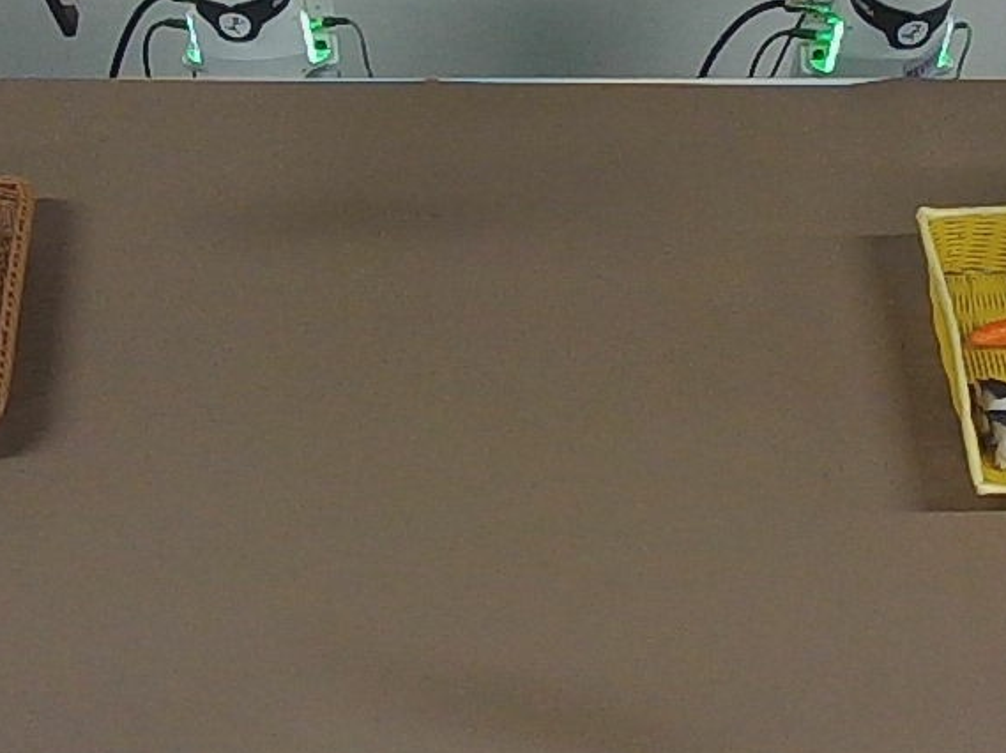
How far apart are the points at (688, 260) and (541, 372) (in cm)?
19.9
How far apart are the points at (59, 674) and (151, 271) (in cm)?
39.5
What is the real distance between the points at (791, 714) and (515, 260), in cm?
49.3
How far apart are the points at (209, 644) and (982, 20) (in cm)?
173.1
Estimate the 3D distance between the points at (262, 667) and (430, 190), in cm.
50.9
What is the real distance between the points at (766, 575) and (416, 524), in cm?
29.8
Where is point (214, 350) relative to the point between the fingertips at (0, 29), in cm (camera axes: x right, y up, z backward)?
4.6, -23.2, -31.1
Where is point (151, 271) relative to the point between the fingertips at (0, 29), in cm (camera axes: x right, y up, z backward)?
-3.5, -15.7, -36.6
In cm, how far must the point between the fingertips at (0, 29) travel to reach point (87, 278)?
40.5
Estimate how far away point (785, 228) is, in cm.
112.5
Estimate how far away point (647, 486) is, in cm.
95.1
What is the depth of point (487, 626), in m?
0.878
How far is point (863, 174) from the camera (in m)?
1.174
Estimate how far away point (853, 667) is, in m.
0.861
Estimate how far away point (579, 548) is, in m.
0.917
